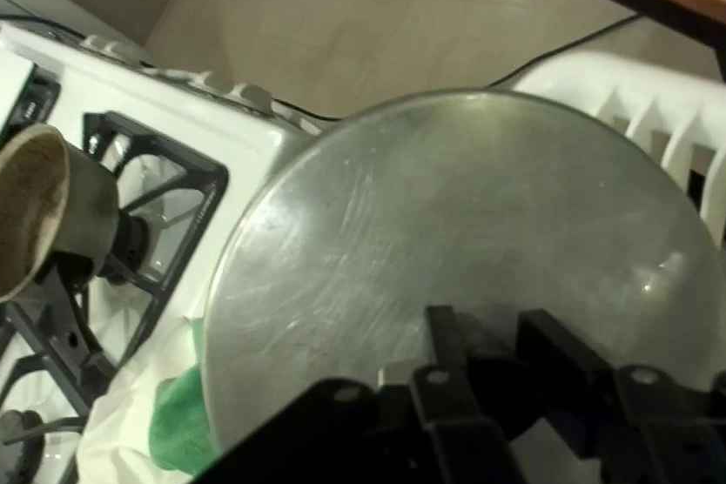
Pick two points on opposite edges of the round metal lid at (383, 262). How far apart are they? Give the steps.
Physical span ≈ 13.5 cm
Edge pixels: (213, 285), (699, 222)
Apparent span = √((699 - 213)² + (285 - 222)²) = 490 px
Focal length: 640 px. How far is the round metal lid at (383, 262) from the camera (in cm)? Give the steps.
Distance = focal length × physical span / apparent span = 640 × 13.5 / 490 = 17.6 cm
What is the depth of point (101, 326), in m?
0.614
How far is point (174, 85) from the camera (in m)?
0.632
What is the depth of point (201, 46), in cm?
264.7
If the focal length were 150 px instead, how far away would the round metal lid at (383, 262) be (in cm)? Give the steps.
Distance = focal length × physical span / apparent span = 150 × 13.5 / 490 = 4.1 cm
